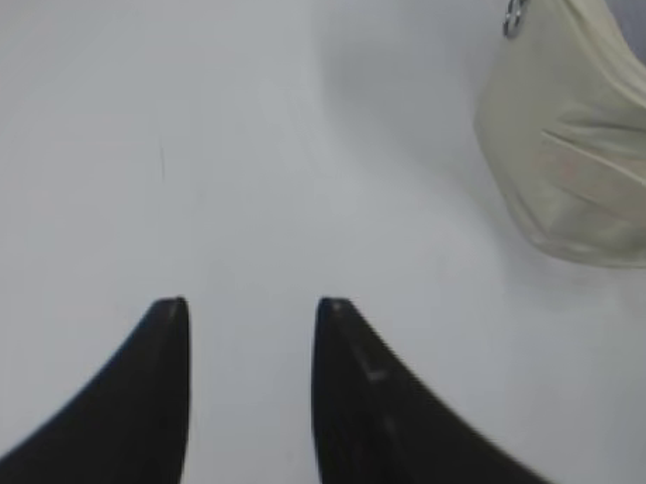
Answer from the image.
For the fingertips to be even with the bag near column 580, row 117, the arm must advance 0.25 m.
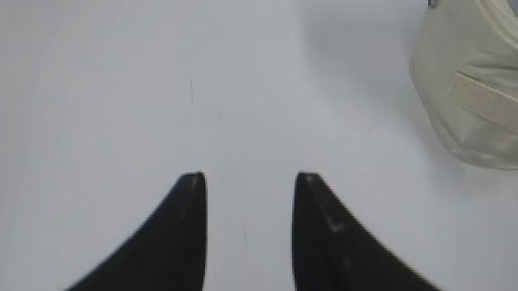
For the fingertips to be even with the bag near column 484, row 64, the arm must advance 0.25 m.
